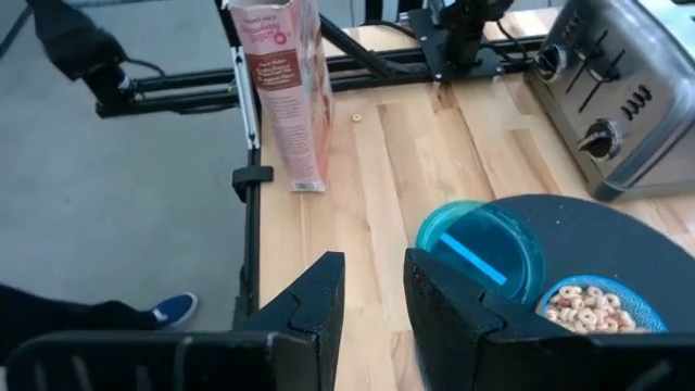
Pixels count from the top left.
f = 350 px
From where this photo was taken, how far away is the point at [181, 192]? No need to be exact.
160 cm.
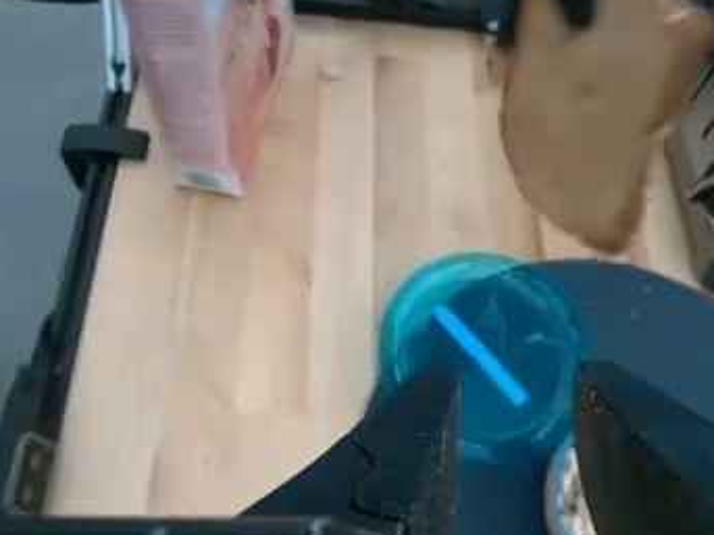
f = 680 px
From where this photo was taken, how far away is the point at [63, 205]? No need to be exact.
156 cm.
